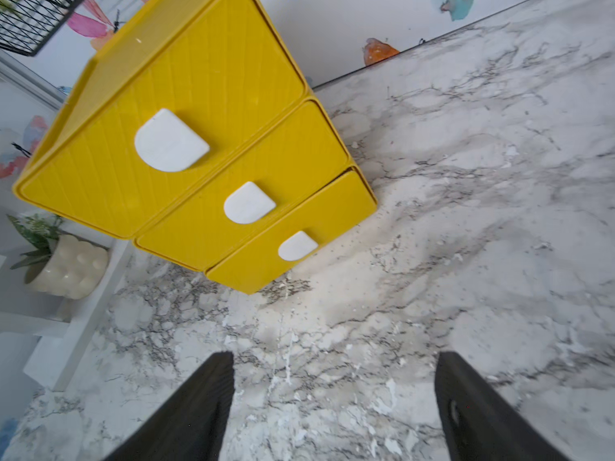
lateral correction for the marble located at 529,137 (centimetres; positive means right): +19.1
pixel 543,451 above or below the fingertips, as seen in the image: below
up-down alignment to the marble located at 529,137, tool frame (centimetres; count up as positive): +3.3
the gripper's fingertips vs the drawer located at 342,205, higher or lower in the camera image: lower
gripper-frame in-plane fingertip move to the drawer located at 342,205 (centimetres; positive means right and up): (+1.4, -2.6)
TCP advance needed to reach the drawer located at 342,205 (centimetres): 18.6
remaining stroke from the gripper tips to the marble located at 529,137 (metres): 0.202
